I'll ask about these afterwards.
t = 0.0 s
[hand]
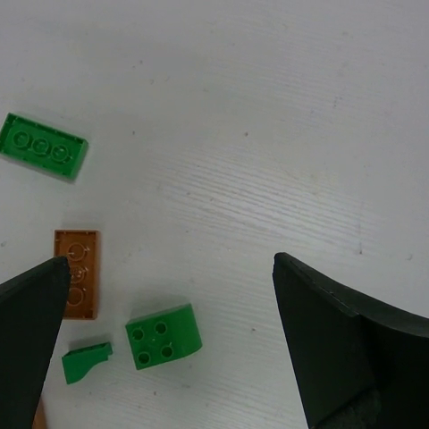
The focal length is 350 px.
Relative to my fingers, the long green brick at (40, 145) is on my left.
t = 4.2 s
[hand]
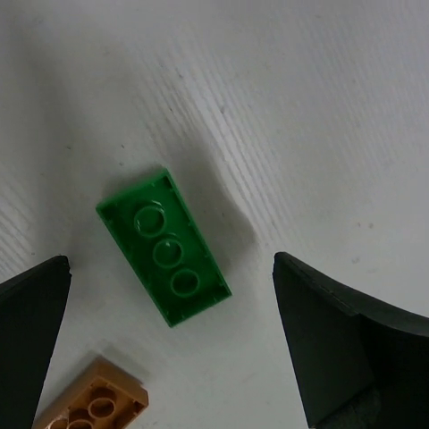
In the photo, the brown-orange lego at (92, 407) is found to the left of the gripper.
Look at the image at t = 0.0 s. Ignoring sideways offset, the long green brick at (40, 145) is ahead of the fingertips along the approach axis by 0.13 m.
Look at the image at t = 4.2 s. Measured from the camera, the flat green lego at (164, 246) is 0.15 m away.
